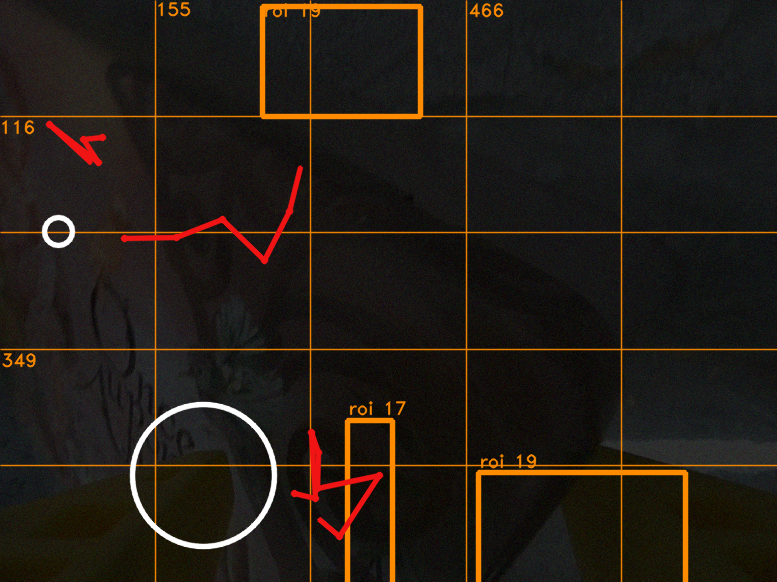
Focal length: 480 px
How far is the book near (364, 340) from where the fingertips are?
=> 3.0cm
